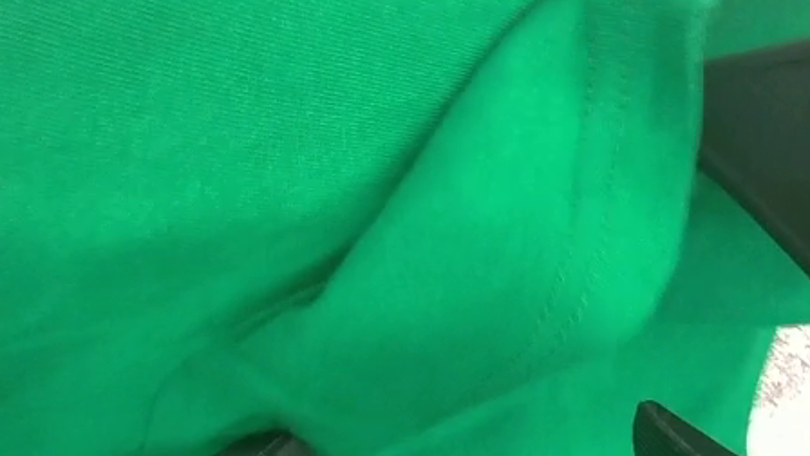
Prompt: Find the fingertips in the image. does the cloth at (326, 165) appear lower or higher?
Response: higher

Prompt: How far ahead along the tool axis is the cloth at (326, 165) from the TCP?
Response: 2.2 centimetres

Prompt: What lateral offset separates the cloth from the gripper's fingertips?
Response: left 2.7 centimetres

